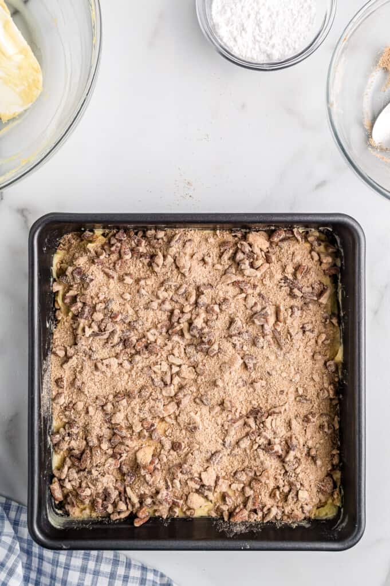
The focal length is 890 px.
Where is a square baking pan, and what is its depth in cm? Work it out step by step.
Location: (197, 527)
Edge pixels: (30, 429), (363, 375)
Size in pixels = sqrt((363 - 30)**2 + (429 - 375)**2) = 337 px
Physical size ~ 24.2 cm
Distance = focal length * physical size / size in pixels = 890 * 24.2 / 337 = 63.9 cm
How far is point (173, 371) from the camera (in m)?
0.649
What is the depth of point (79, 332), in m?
0.649
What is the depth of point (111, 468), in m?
0.648
